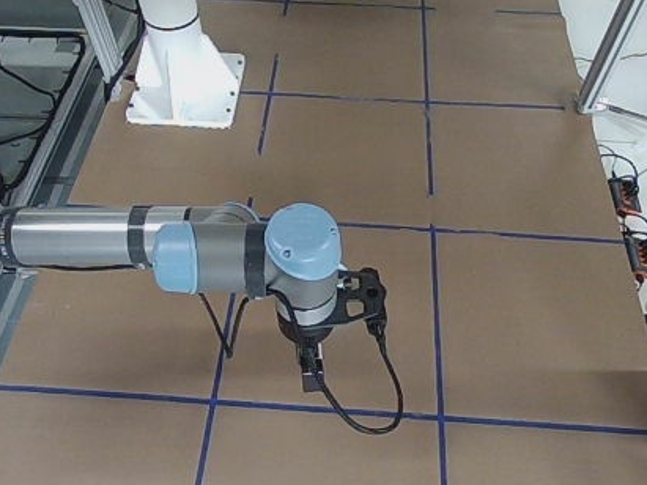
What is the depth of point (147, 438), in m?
0.987
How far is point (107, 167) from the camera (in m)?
1.340
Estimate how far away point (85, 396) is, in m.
1.030
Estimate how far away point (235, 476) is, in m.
0.952
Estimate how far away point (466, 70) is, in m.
1.543
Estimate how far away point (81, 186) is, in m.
1.304
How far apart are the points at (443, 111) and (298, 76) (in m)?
0.387
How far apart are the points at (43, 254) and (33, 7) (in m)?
3.032
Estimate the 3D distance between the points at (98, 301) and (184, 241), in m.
0.632
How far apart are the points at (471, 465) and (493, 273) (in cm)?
39.0
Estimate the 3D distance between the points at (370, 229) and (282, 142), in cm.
32.5
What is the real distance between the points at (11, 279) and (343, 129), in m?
1.464
